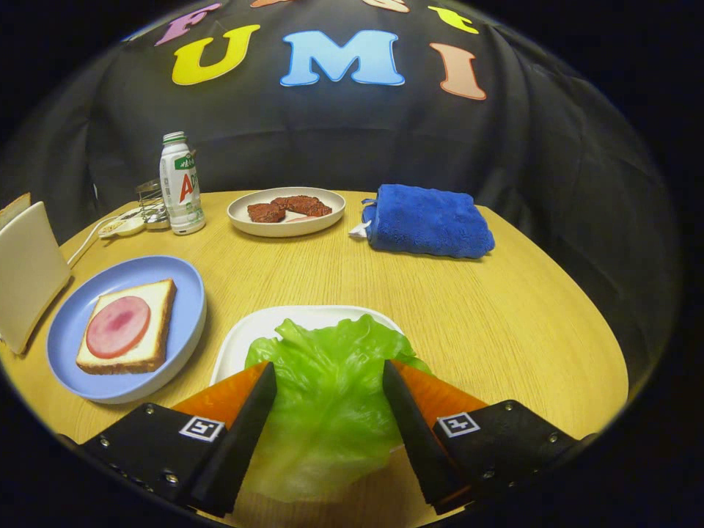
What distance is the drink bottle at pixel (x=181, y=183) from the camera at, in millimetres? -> 295 mm
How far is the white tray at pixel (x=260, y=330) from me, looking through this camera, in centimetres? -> 18.2 cm
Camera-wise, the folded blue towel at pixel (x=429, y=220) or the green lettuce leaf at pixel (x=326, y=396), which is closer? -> the green lettuce leaf
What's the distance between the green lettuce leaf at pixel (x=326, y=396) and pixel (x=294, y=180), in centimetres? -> 66.3 cm
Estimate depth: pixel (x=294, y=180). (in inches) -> 25.6 in
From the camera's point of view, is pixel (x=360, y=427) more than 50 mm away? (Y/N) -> Y
